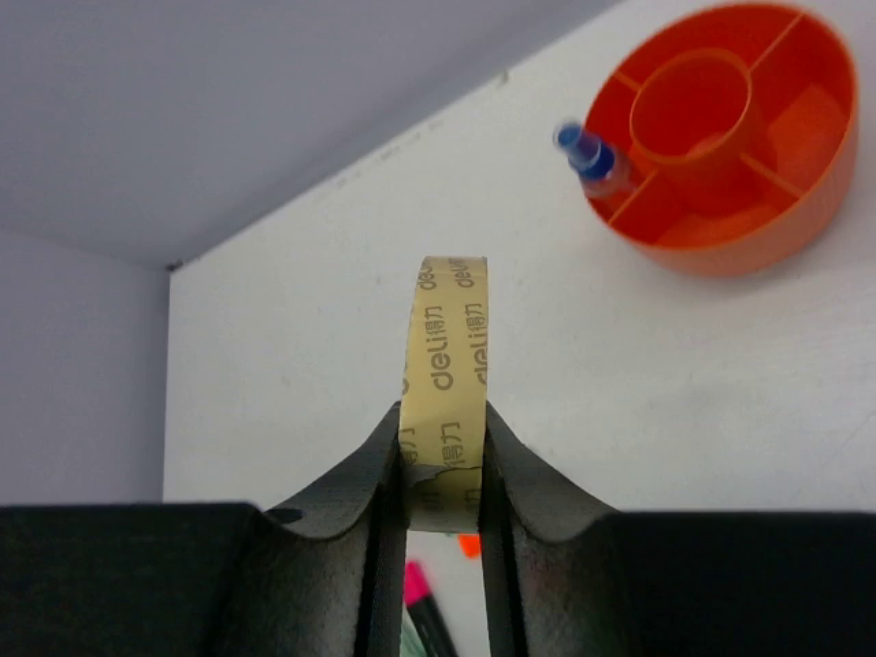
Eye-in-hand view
Pushing the round orange plastic tub located at [691, 115] from its right side in the image, would it travel toward the edge or the middle of the photo? -> The middle
A puck slides from the round orange plastic tub located at [691, 115] horizontally toward the left border of the image. Will it go over the image's central vertical line? -> Yes
